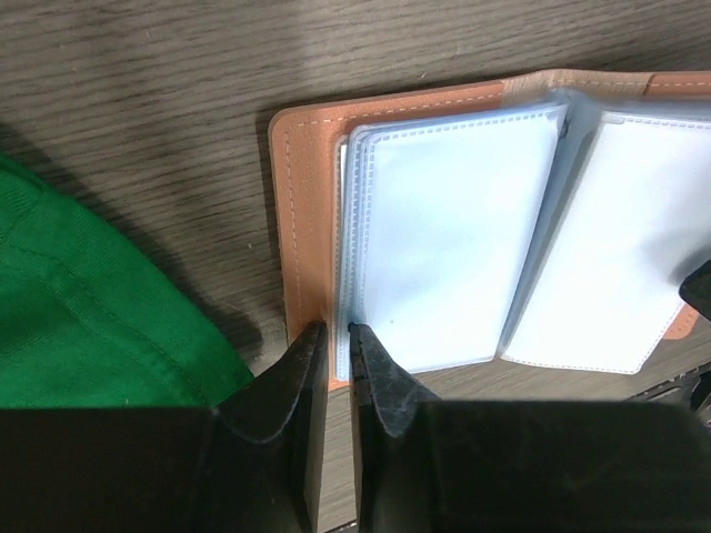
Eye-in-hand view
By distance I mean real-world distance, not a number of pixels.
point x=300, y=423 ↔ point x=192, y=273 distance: 6.1 cm.
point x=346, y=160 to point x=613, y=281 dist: 9.6 cm.
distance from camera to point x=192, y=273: 12.1 cm.
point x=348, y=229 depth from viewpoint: 12.2 cm.
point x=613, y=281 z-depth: 15.1 cm.
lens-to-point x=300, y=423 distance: 7.5 cm.
